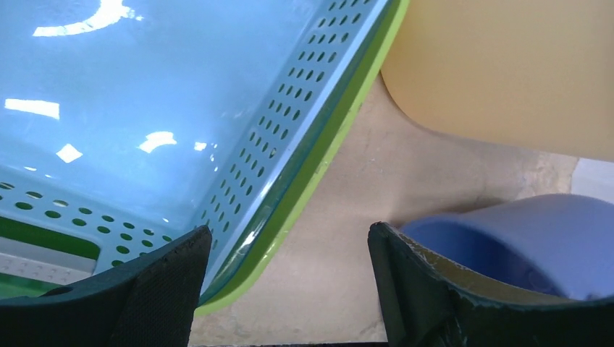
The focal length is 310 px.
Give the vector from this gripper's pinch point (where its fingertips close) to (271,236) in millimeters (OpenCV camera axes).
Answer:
(-24, 22, 98)

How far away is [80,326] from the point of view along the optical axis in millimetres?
60

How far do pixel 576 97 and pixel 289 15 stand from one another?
0.204 m

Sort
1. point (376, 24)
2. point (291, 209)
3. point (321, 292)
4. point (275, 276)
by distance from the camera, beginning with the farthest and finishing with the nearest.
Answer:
point (321, 292) → point (275, 276) → point (291, 209) → point (376, 24)

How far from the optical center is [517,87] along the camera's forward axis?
205 mm

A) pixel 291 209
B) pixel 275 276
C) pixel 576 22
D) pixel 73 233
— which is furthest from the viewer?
pixel 275 276

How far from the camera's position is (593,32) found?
157mm

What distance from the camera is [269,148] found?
0.213 m

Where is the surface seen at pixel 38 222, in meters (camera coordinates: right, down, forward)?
(-0.163, 0.027, 0.183)

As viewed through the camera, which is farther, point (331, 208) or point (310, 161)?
point (331, 208)

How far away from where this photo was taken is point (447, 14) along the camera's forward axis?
0.752 feet

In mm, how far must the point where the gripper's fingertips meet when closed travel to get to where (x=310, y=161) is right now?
107

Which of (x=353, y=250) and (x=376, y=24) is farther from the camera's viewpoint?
(x=353, y=250)

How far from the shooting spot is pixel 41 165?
0.699 ft

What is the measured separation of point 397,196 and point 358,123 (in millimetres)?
111

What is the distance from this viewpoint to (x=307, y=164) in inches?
9.78

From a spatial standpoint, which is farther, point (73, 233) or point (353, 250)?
point (353, 250)

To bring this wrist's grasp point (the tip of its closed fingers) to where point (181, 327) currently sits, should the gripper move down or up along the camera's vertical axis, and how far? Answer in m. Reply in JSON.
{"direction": "down", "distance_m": 0.029}

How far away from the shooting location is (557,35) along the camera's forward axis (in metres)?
0.172

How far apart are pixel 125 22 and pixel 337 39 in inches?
5.75

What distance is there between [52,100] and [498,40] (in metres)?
0.299

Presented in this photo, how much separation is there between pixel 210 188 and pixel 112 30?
0.432 feet

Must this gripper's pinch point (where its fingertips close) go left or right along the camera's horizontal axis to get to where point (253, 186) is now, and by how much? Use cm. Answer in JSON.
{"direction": "left", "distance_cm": 3.1}

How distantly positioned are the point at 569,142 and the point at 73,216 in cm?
33.5

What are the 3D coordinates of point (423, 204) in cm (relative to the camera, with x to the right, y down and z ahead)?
(14.9, 3.7, 41.5)

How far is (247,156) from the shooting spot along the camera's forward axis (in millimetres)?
236

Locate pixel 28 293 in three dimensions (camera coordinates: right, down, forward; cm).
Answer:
(-15.7, 6.5, 17.1)
